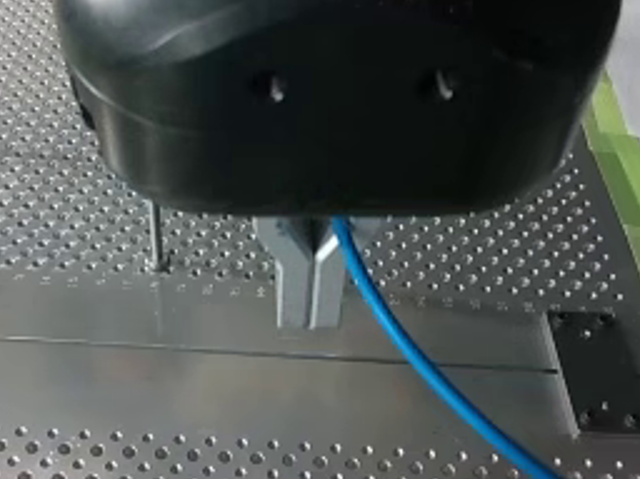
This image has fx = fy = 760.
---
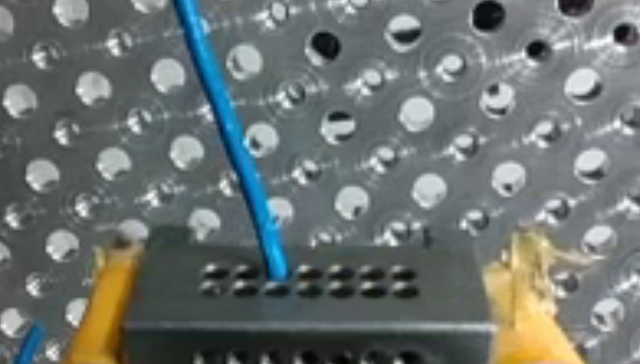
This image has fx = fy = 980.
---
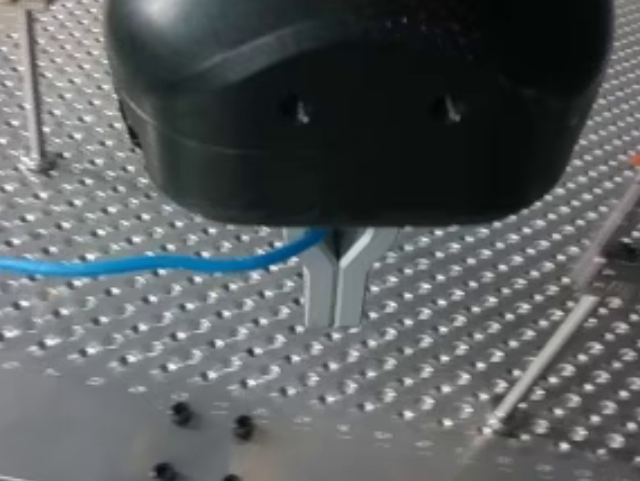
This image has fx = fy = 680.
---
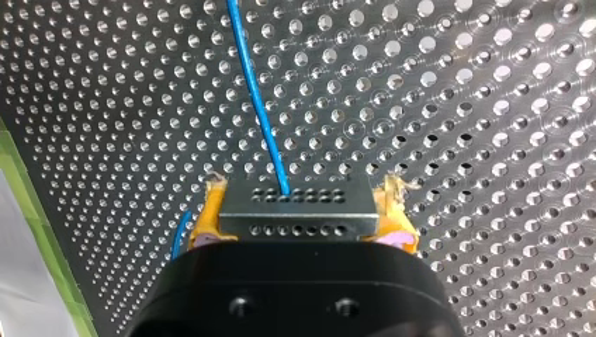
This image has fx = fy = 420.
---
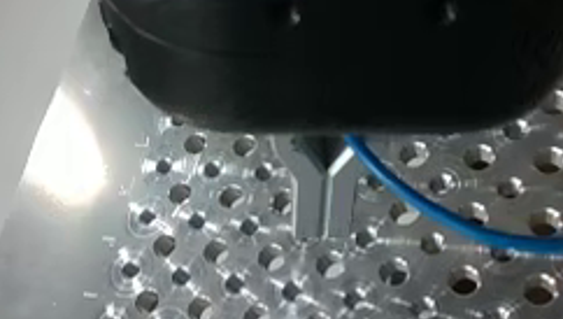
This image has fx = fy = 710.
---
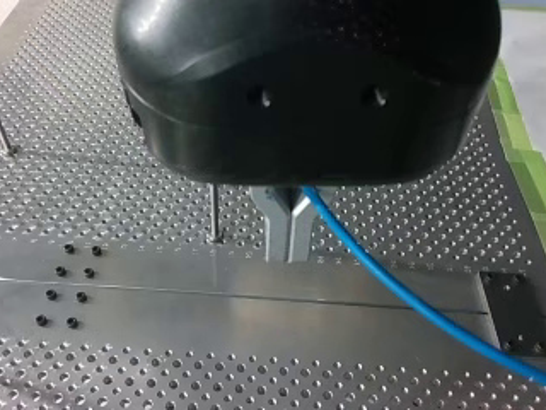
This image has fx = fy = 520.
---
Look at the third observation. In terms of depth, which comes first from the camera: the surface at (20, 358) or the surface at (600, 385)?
The surface at (20, 358) sits closer.
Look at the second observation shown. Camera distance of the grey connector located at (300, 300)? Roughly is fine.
About 12 centimetres.
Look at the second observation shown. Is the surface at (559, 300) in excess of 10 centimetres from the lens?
yes
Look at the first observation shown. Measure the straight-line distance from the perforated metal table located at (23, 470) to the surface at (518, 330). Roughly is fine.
Estimated: 35 centimetres.
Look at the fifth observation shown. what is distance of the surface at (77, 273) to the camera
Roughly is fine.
Its depth is about 25 centimetres.
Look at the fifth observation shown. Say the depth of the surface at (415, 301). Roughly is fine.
The camera is 21 centimetres from the surface at (415, 301).
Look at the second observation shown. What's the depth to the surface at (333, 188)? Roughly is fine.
25 centimetres from the camera.
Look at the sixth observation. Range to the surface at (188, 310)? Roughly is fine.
I'd say 52 centimetres.
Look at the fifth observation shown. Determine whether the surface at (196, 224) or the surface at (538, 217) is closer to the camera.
The surface at (538, 217), by the look of it.
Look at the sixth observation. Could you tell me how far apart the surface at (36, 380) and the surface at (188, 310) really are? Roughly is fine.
approx 15 centimetres
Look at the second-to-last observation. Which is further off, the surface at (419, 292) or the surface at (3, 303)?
The surface at (3, 303) is the farther one.
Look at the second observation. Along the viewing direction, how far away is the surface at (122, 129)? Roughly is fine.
Maybe 26 centimetres.
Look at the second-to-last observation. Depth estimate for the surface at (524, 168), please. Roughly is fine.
Close to 22 centimetres.
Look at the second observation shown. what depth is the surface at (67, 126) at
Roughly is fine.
Looks like 26 centimetres.
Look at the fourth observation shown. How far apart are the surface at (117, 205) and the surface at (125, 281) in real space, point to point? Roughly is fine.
That's roughly 11 centimetres.
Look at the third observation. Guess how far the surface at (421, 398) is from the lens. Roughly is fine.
35 centimetres or so.
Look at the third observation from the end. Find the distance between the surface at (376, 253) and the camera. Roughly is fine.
9 centimetres, roughly.
